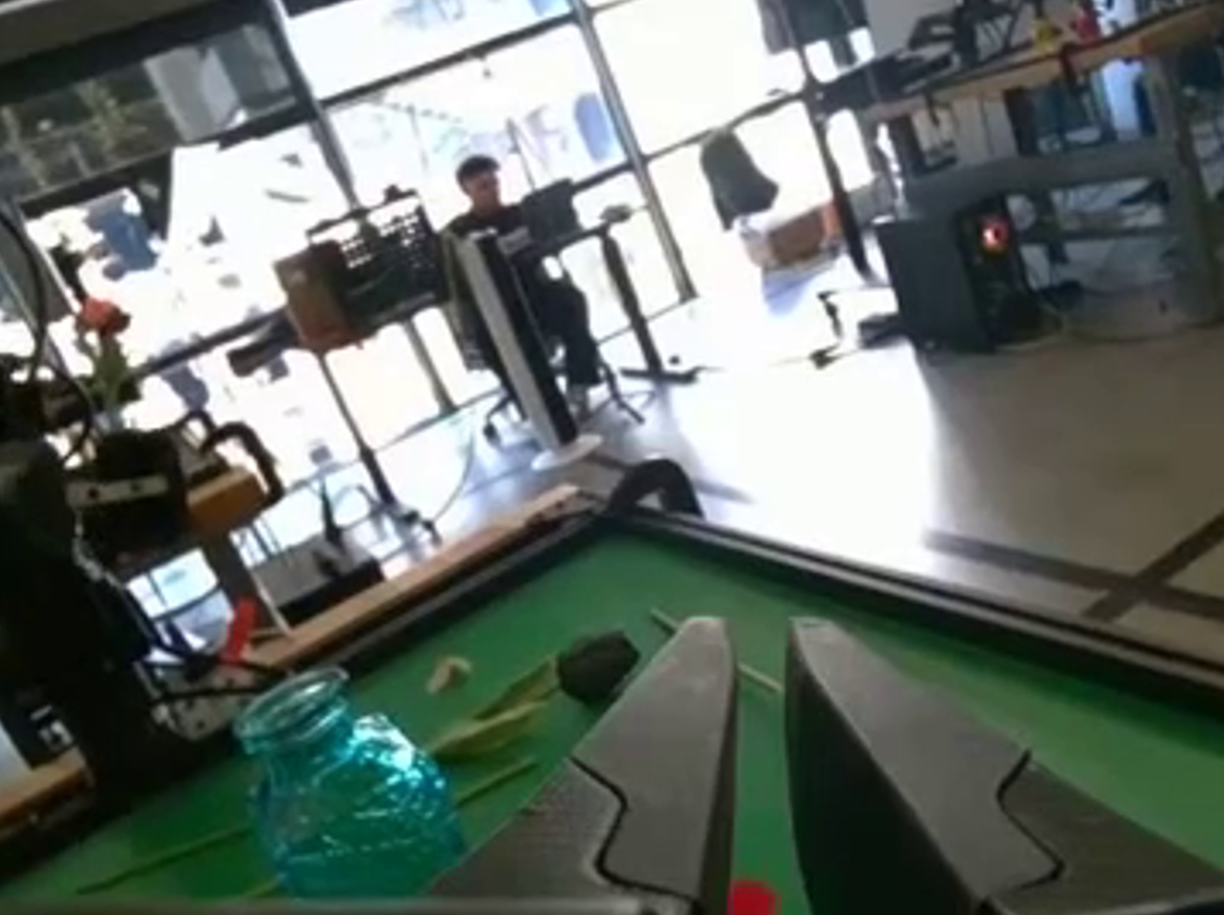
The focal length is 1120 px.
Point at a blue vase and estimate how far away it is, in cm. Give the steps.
Location: (354, 817)
Edge pixels: (256, 832), (423, 754)
Size in pixels = √((423 - 256)² + (832 - 754)²) = 184 px
True size ≈ 6.6 cm
Depth = focal length · true size / size in pixels = 1120 · 6.6 / 184 = 40.2 cm
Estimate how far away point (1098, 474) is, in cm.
252.5
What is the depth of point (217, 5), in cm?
435.0
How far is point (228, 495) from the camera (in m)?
1.64
